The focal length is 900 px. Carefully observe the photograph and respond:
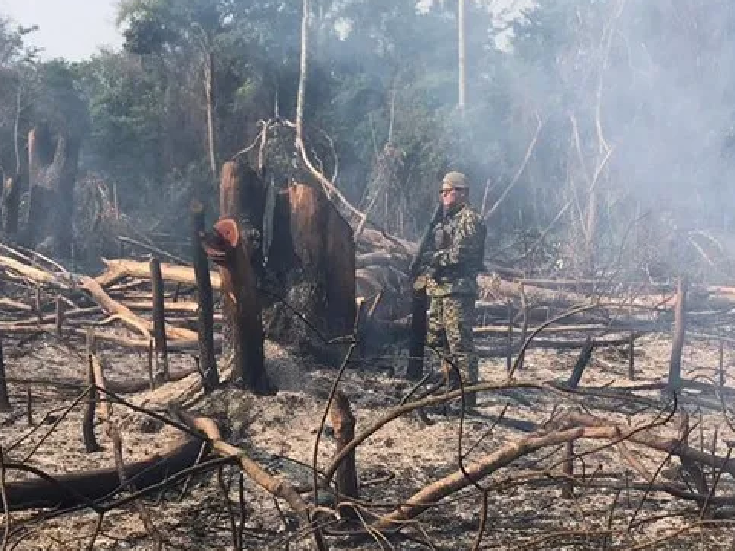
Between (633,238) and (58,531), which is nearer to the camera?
(58,531)

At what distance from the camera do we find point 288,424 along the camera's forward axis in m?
6.54

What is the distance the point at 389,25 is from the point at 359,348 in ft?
76.9

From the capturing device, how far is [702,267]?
46.4ft

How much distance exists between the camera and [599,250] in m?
15.2

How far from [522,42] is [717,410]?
16068mm

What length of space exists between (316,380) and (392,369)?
907mm

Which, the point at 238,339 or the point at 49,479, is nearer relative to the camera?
the point at 49,479

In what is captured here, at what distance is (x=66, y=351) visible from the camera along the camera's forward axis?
9.26m

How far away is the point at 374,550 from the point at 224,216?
355 centimetres

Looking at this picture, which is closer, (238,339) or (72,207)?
(238,339)

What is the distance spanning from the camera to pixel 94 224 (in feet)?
52.8

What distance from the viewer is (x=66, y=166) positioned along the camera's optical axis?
14.7 metres

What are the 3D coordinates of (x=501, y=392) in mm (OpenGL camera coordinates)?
(1190, -1032, -7835)

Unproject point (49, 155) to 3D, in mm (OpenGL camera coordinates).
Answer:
(-5638, 2153, -17015)

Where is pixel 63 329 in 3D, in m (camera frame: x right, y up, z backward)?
(-3.05, -0.56, -9.59)

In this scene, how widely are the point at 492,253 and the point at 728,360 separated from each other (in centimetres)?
783

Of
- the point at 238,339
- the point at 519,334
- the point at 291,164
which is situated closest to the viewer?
the point at 238,339

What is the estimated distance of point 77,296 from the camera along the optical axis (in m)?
10.9

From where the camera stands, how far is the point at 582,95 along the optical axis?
61.0 feet

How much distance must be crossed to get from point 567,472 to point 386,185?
11884 millimetres

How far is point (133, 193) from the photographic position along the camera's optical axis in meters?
23.4

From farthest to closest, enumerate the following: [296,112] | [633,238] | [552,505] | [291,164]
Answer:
[296,112] > [291,164] > [633,238] > [552,505]
